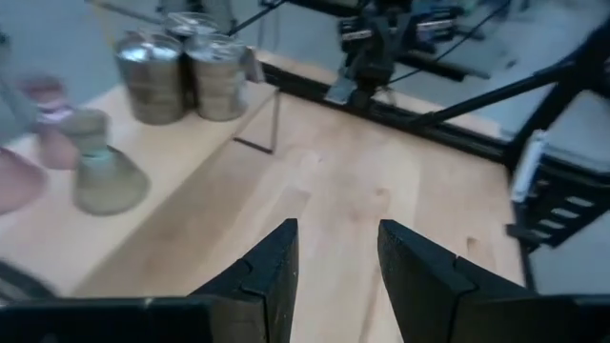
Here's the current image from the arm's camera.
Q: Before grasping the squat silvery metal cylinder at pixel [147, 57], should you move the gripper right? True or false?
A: False.
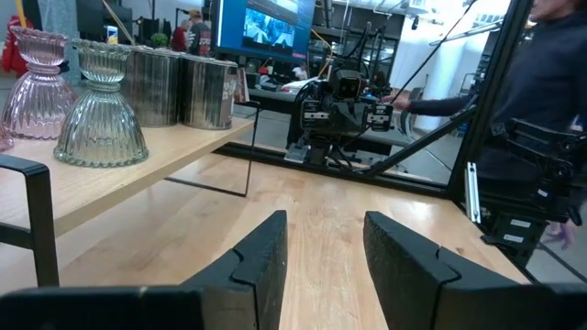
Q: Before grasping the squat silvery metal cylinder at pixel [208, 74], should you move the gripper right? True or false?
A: False.
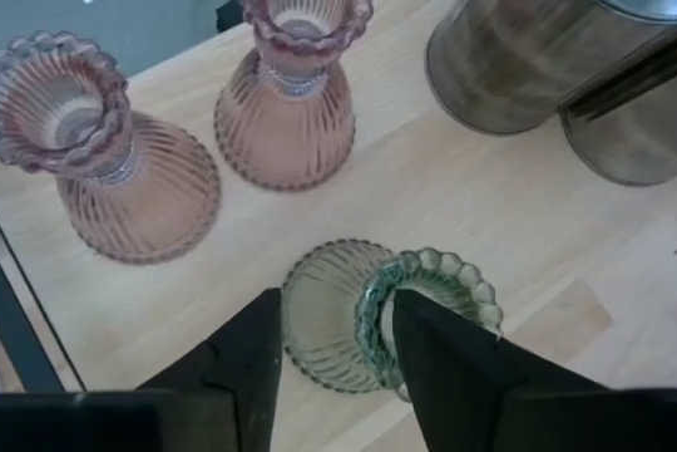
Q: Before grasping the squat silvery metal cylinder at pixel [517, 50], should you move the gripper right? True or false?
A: True.
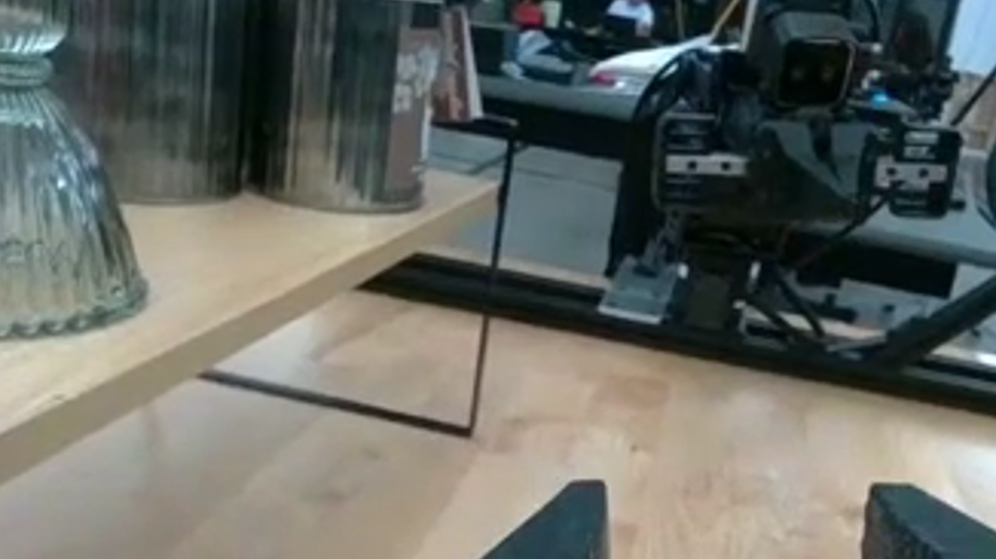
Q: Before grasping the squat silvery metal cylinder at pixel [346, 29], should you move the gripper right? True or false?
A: False.
